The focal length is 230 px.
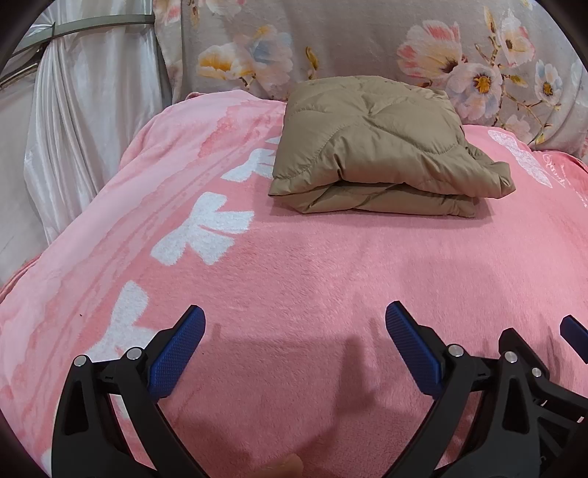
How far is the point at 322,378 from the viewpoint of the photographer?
4.35 inches

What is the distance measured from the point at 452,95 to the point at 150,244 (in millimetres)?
720

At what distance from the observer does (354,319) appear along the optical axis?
13.7cm

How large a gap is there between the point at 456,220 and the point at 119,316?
0.343 metres

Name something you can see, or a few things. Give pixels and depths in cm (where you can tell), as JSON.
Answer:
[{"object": "pink blanket", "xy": [294, 279], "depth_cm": 16.7}, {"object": "pale curtain", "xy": [74, 121]}, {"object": "tan jacket", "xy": [371, 146], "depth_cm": 16.7}]

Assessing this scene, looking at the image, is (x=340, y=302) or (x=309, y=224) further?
(x=309, y=224)

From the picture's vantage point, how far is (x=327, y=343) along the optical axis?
127 millimetres

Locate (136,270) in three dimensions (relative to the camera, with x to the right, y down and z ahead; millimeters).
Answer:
(-160, 32, 187)

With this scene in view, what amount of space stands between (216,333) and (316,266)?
3.55 inches

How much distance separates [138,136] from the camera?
454 millimetres

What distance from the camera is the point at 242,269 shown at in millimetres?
179

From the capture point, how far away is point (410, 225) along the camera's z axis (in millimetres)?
198

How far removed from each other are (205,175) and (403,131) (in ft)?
0.950

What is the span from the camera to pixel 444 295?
13.7 cm

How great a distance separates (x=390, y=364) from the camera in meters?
0.111

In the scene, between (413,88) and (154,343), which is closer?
(154,343)

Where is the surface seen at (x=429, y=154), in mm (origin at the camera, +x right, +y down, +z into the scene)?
(114, -71, 157)

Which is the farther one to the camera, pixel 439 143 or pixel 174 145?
pixel 174 145
